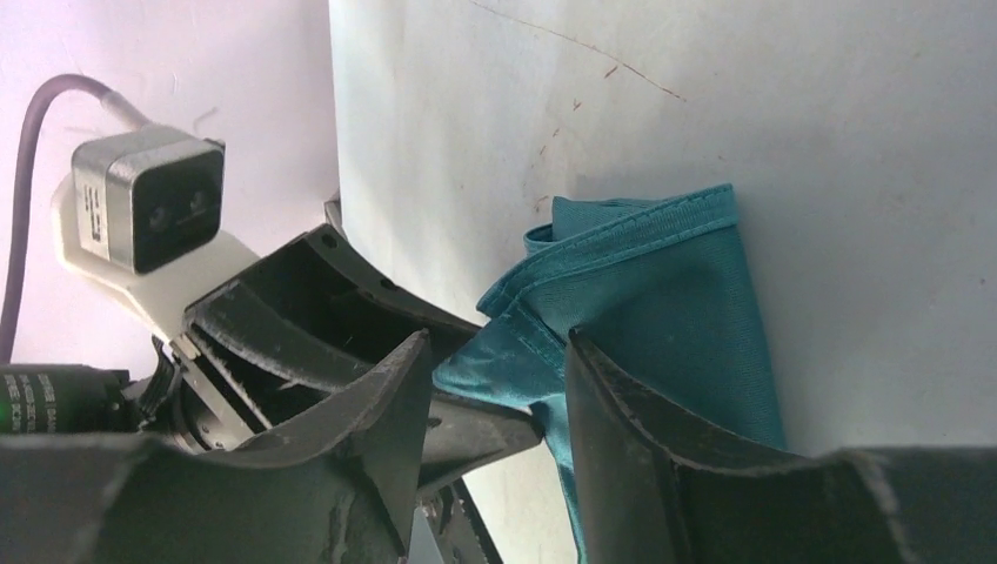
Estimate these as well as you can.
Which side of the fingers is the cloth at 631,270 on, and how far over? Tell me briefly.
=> 3.5 cm right, roughly.
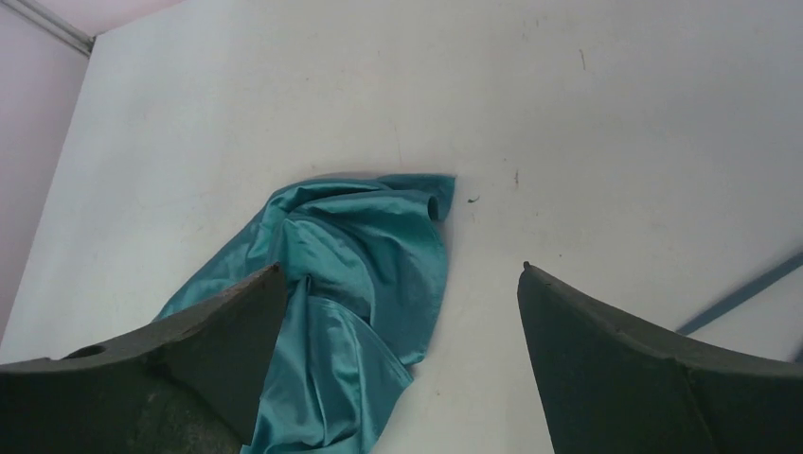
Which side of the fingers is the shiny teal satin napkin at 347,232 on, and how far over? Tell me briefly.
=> 5.8 cm left, roughly.
